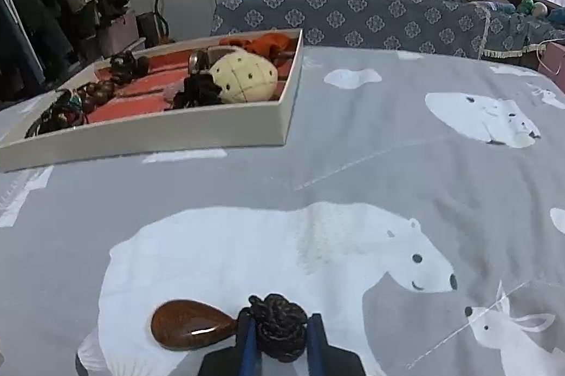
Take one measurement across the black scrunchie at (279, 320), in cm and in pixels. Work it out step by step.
True size ≈ 2.6 cm
Edge pixels: (278, 294), (278, 360)
Size in the image = 360 − 294 = 66 px
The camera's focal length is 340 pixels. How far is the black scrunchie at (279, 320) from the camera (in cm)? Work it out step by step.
Distance = focal length × true size / size in the image = 340 × 2.6 / 66 = 13.4 cm
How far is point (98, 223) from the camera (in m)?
0.20
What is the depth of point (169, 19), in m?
2.84
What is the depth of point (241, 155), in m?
0.23
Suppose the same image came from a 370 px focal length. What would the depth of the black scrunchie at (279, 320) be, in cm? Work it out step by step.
Distance = focal length × true size / size in the image = 370 × 2.6 / 66 = 14.6 cm
